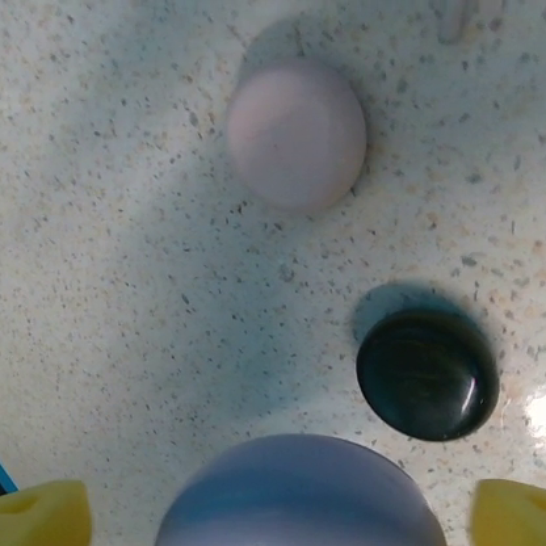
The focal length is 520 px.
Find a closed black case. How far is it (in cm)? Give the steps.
Location: (428, 376)
Endpoints: (360, 387), (494, 363)
Size in pixels = √((494 - 360)² + (387 - 363)²) = 136 px
Physical size ≈ 4.6 cm
Depth = focal length · physical size / size in pixels = 520 · 4.6 / 136 = 17.6 cm
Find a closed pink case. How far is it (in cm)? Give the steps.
Location: (297, 133)
Endpoints: (295, 58), (295, 210)
Size in pixels = 210 - 58 = 152 px
Physical size ≈ 4.7 cm
Depth = focal length · physical size / size in pixels = 520 · 4.7 / 152 = 16.1 cm
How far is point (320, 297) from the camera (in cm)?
20.5
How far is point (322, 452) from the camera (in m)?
0.083
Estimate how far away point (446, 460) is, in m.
0.204
